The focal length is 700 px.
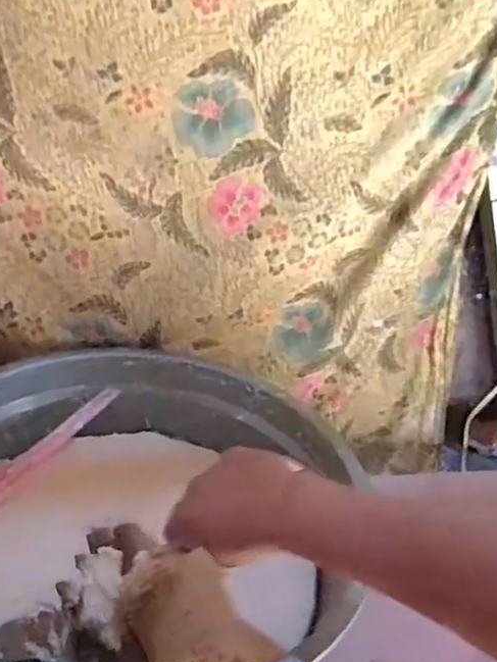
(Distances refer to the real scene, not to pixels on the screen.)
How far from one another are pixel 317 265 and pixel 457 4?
0.256 m

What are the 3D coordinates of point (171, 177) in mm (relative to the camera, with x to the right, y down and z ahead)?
(-70, -135, 700)

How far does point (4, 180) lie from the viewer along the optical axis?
2.211 ft

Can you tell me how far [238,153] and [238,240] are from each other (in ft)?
0.269

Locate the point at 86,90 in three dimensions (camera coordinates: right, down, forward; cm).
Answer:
(-13.4, -19.2, 64.1)

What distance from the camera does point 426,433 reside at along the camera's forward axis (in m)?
0.932

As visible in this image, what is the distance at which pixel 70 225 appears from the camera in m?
0.709

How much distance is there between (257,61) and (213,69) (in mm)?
38

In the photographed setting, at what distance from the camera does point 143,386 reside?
0.744 m

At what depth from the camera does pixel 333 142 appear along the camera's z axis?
701 millimetres

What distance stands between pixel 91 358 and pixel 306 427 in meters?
0.232

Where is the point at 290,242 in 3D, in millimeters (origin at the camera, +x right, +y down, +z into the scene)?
(43, -83, 737)

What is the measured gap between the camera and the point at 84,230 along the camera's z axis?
712mm

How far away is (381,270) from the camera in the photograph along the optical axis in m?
0.767

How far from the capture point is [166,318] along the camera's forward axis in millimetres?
762

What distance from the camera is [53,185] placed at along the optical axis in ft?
2.252
